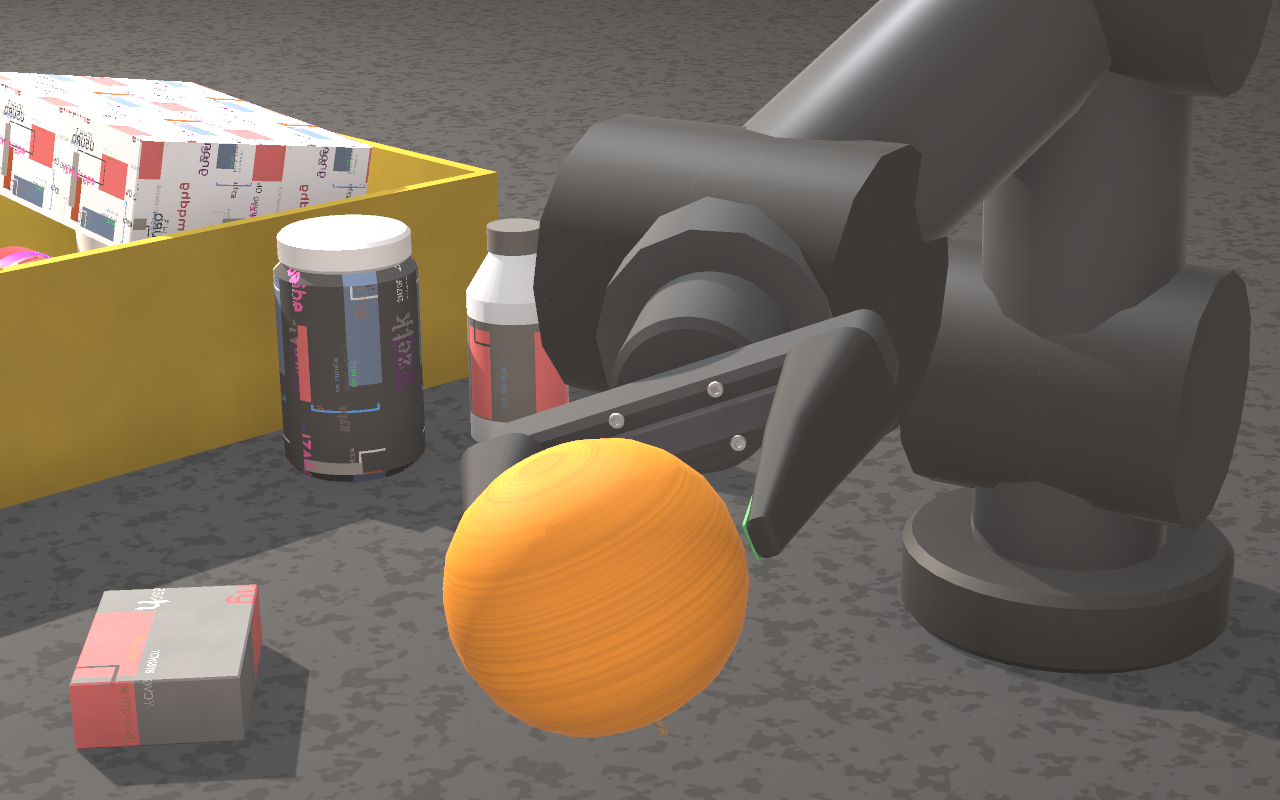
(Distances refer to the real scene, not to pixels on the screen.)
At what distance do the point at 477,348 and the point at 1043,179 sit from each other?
0.386 metres

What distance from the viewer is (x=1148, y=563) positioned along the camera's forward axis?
2.907 ft

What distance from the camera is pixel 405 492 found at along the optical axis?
3.497ft

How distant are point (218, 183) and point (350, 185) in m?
0.088

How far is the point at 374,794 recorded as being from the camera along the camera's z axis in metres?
0.775

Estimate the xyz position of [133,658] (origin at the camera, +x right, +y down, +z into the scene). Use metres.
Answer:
(-0.199, 0.102, 0.821)

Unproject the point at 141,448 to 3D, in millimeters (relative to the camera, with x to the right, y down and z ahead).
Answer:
(-262, 26, 1097)

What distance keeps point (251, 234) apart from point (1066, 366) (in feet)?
1.552

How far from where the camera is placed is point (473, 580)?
527 millimetres

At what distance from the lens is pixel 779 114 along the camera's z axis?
2.528 ft

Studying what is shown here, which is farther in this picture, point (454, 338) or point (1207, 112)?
point (1207, 112)

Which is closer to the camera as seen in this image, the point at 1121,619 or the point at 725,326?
the point at 725,326

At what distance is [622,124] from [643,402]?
166 millimetres

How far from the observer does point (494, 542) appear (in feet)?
1.722

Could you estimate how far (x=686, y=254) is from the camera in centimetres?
70.9

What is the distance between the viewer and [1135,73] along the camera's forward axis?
0.798 meters

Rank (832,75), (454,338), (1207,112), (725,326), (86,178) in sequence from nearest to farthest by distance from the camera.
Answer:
(725,326)
(832,75)
(86,178)
(454,338)
(1207,112)
